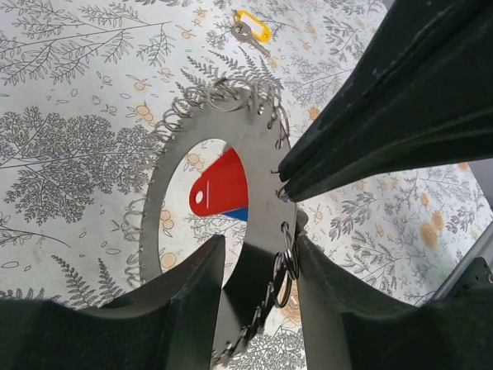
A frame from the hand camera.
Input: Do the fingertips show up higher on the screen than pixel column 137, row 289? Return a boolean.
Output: true
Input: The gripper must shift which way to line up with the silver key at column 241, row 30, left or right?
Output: left
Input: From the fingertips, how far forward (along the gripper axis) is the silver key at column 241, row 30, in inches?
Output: 12.2 in
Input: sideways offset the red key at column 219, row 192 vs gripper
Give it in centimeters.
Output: left: 1.8 cm
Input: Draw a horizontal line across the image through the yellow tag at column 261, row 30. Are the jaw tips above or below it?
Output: below
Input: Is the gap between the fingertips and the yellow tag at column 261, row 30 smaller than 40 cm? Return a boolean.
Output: true
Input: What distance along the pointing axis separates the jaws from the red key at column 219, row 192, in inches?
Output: 0.7 in
